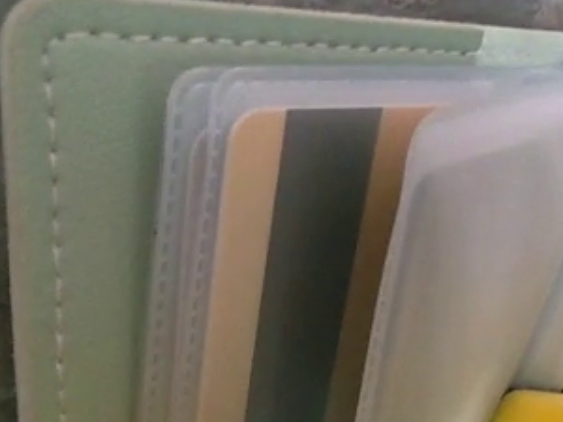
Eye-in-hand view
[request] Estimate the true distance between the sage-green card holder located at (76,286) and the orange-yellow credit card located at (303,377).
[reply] About 3.2cm, straight-line.
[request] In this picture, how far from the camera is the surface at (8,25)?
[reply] The depth is 6.6cm.
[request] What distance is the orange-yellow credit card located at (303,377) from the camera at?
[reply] The orange-yellow credit card located at (303,377) sits about 9.2cm away.
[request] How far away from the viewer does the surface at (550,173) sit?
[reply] The depth is 10.7cm.
